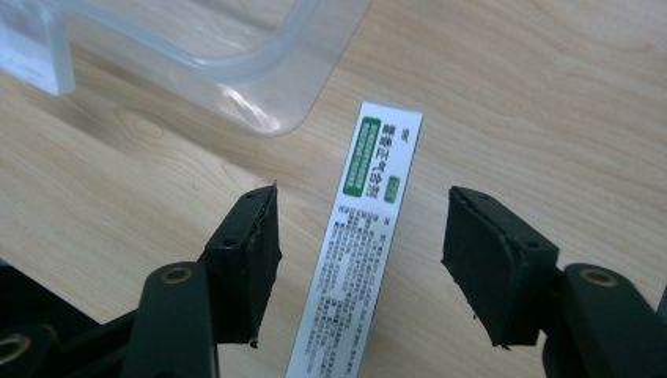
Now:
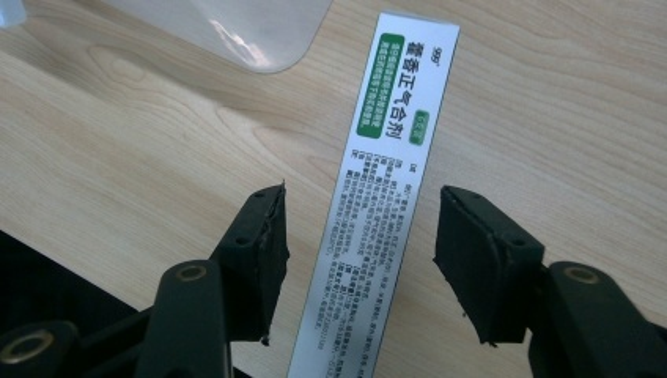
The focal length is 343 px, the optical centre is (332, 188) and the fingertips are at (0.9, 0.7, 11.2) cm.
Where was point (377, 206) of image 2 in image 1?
[358, 251]
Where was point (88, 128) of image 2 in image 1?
[109, 177]
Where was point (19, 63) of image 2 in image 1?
[54, 120]
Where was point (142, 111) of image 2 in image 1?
[158, 164]
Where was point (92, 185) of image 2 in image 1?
[106, 228]
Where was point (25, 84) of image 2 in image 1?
[57, 138]
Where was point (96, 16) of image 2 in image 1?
[126, 84]
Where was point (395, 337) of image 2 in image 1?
out of view
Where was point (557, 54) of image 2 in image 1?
[513, 128]
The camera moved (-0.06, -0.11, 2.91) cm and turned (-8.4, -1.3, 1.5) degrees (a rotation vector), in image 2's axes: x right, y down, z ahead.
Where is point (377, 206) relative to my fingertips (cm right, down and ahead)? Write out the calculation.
Same point in image 1: (358, 251)
Lens distortion: small
Without the rotation = (358, 251) rotated by (8.4, 1.3, -1.5) degrees = (366, 199)
Parallax in x = 366 − 377 = -11 px
Pixels from centre = 366 − 332 = 34 px
Depth = (focal length × move right − pixels from centre × move ahead) / parallax = (343 × (-0.06) − 34 × 2.91) / (-11) = (-20.58 − 98.94) / (-11) = -119.52 / (-11) = 10.9 cm
Right of the camera = (x − centre x) × depth / focal length = (377 − 332) × 10.9 / 343 = 1.4 cm
Down from the camera = (y − centre y) × depth / focal length = (206 − 188) × 10.9 / 343 = 0.6 cm
From the fingertips = (right, down, depth) − fingertips = (1.4, 0.6, 10.9) − (0.9, 0.7, 11.2) = (0.5, -0.1, -0.3) cm
Between the fingers? yes
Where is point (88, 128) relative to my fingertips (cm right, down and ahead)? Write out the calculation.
Same point in image 1: (109, 177)
Lens distortion: small
Without the rotation = (109, 177) rotated by (8.4, 1.3, -1.5) degrees = (116, 132)
Parallax in x = 116 − 88 = 28 px
Pixels from centre = 116 − 332 = -216 px
Depth = (focal length × move right − pixels from centre × move ahead) / parallax = (343 × (-0.06) − (-216) × 2.91) / 28 = (-20.58 − (-628.56)) / 28 = 607.98 / 28 = 21.7 cm
Right of the camera ≈ -15.6 cm
Down from the camera ≈ -3.9 cm
From the fingertips = (right, down, depth) − fingertips = (-15.6, -3.9, 21.7) − (0.9, 0.7, 11.2) = (-16.5, -4.6, 10.5) cm
Between the fingers? no
